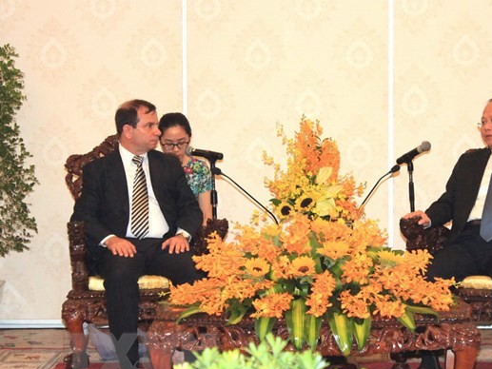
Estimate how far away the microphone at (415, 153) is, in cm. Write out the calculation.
Edges: (397, 164), (430, 142)
Actual size across the view ≈ 20.5 cm
Apparent size = √((430 − 397)² + (164 − 142)²) = 40 px
Focal length ≈ 900 px
Distance from the camera = focal length × actual size / apparent size = 900 × 20.5 / 40 = 461.2 cm
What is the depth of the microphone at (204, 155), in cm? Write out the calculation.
Edges: (189, 152), (223, 158)
Actual size across the view ≈ 18.1 cm
Apparent size = √((223 − 189)² + (158 − 152)²) = 35 px
Distance from the camera = focal length × actual size / apparent size = 900 × 18.1 / 35 = 465.4 cm
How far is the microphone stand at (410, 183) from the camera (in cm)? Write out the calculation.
Edges: (410, 161), (412, 212)
Actual size across the view ≈ 26.7 cm
Apparent size = √((412 − 410)² + (212 − 161)²) = 51 px
Distance from the camera = focal length × actual size / apparent size = 900 × 26.7 / 51 = 471.2 cm
